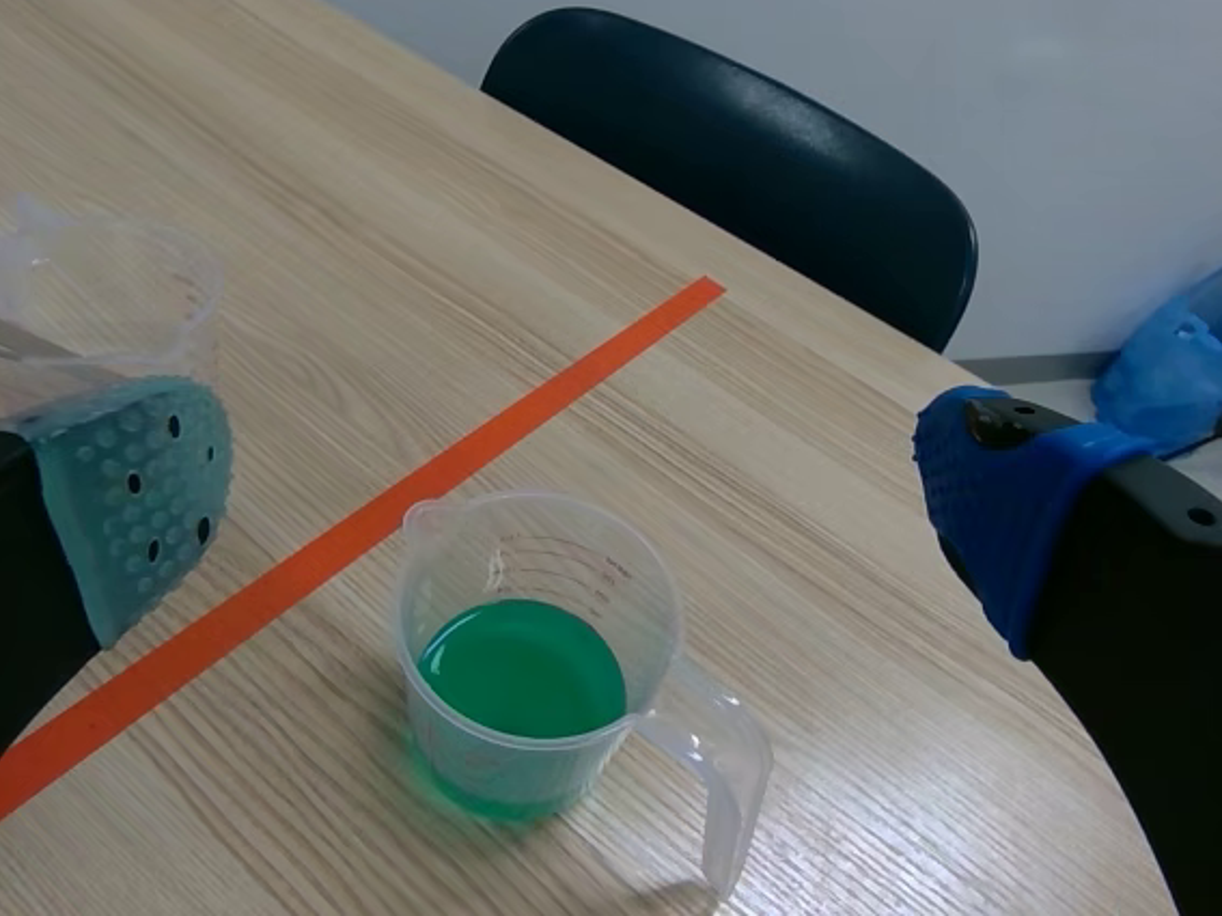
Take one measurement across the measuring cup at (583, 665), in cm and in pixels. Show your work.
Real span: about 10.3 cm
Edge pixels: (531, 816), (631, 527)
Span in the image = sqrt((631 - 531)^2 + (816 - 527)^2) = 306 px
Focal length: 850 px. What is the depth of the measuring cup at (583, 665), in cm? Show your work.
Distance from the camera = focal length * real span / span in the image = 850 * 10.3 / 306 = 28.6 cm
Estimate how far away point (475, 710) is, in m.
0.310
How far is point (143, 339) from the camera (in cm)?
38.7
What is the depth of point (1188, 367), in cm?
180.3
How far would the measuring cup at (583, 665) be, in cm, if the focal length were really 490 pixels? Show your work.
Distance from the camera = focal length * real span / span in the image = 490 * 10.3 / 306 = 16.5 cm
